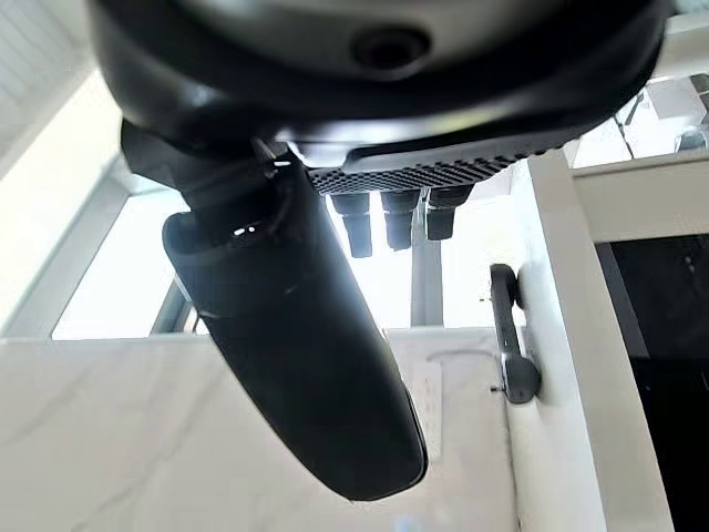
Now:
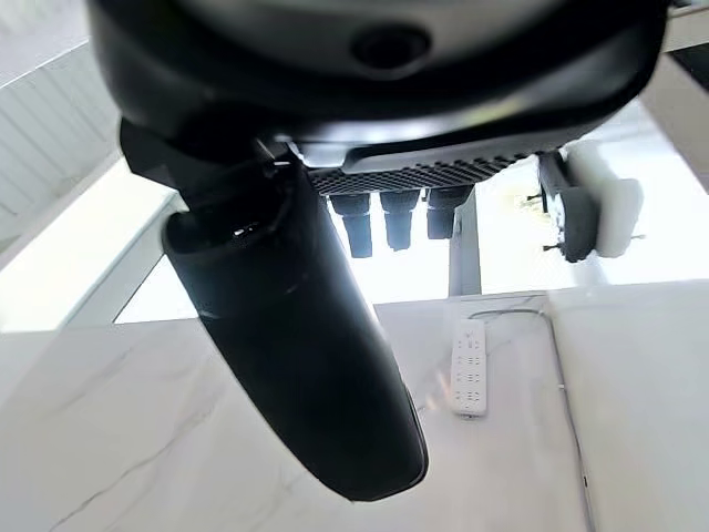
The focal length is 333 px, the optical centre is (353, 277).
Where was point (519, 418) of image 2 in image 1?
[469, 466]
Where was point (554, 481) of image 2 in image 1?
[497, 530]
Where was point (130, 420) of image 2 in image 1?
[87, 458]
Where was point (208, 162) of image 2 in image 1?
on the gripper
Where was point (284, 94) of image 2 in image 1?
on the gripper
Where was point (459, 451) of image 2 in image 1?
[414, 499]
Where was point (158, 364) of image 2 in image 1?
[110, 394]
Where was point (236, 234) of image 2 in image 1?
on the gripper
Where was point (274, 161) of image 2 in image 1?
on the gripper
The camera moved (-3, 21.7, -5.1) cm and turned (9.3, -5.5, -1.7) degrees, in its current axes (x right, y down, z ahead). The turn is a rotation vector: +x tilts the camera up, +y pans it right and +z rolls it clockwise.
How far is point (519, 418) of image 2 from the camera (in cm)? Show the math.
Match in image 1: (469, 466)
Lens distortion: small
Corrected for the turn = (469, 466) rotated by (-9.3, 5.5, 1.7) degrees = (516, 561)
Disparity in y = 561 - 418 = 143 px
Pixels from centre = 561 - 277 = 284 px
Depth = (focal length * move down - pixels from centre * move ahead) / disparity = (333 * 21.7 - 284 * (-5.1)) / 143 = (7226.1 - (-1448.4)) / 143 = 8674.5 / 143 = 60.7 cm
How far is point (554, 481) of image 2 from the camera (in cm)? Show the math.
Match in image 1: (497, 530)
Lens distortion: small
Corrected for the turn = (497, 530) rotated by (-9.3, 5.5, 1.7) degrees = (554, 652)
Disparity in y = 652 - 481 = 171 px
Pixels from centre = 652 - 277 = 375 px
Depth = (focal length * move down - pixels from centre * move ahead) / disparity = (333 * 21.7 - 375 * (-5.1)) / 171 = (7226.1 - (-1912.5)) / 171 = 9138.6 / 171 = 53.4 cm
